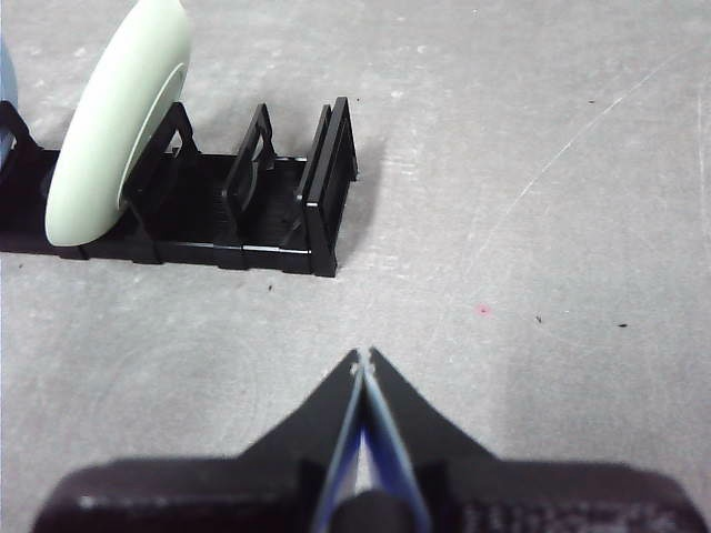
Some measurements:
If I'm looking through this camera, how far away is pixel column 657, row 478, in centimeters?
6

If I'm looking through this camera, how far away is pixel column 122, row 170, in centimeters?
32

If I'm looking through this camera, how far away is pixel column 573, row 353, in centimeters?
33

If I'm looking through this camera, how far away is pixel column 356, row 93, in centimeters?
52

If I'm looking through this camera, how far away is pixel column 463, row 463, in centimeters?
6

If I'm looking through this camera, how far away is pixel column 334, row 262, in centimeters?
38

